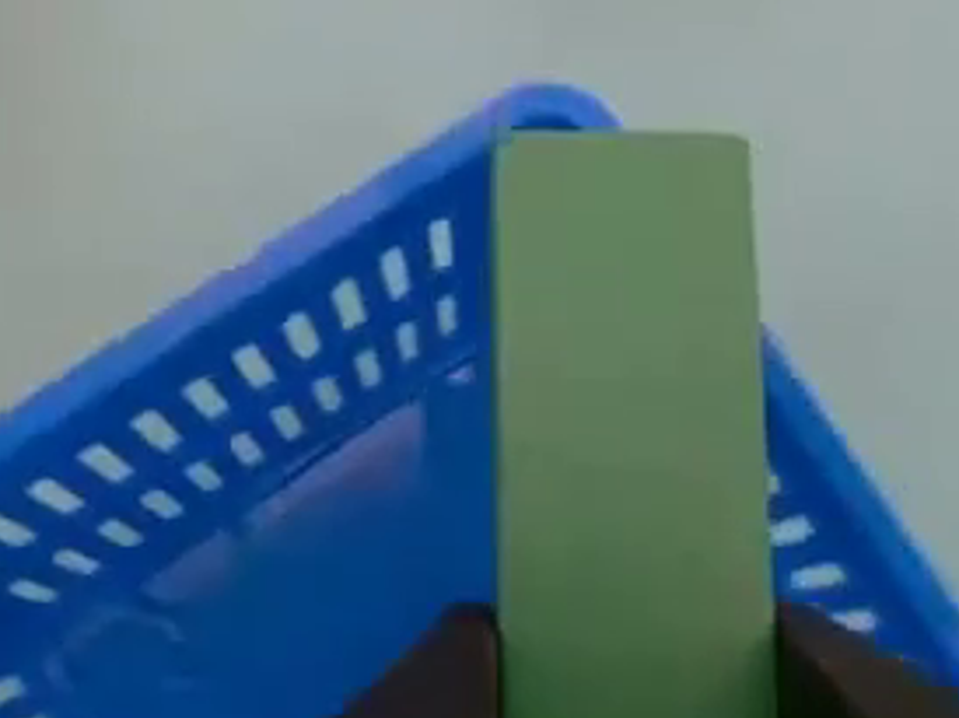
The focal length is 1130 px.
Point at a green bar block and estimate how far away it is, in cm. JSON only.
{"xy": [631, 425], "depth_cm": 9.9}
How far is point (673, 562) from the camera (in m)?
0.097
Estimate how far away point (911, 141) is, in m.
0.192
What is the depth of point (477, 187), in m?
0.129
